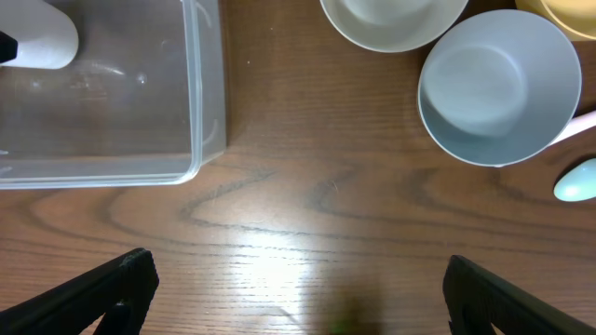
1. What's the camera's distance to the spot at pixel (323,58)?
Maybe 286mm.
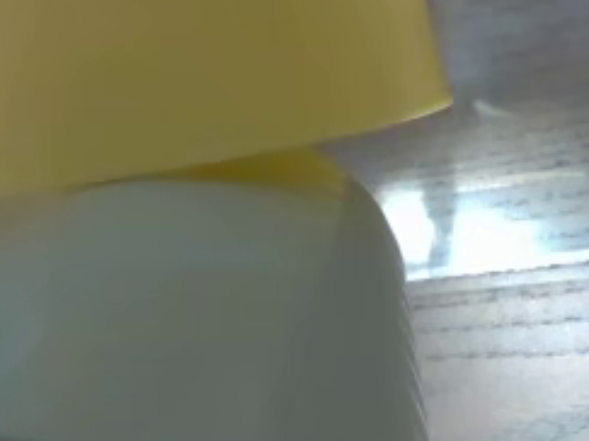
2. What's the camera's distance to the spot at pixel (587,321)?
Maybe 190mm.
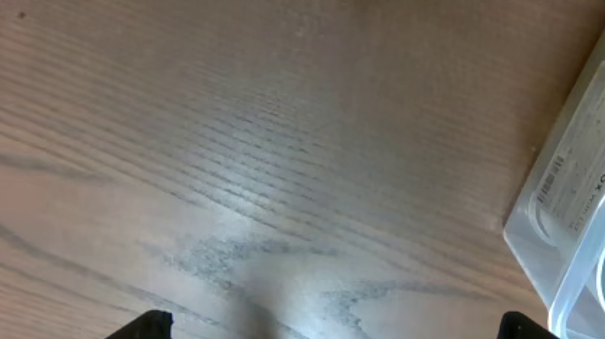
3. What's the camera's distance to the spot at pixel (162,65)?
Maybe 266mm.
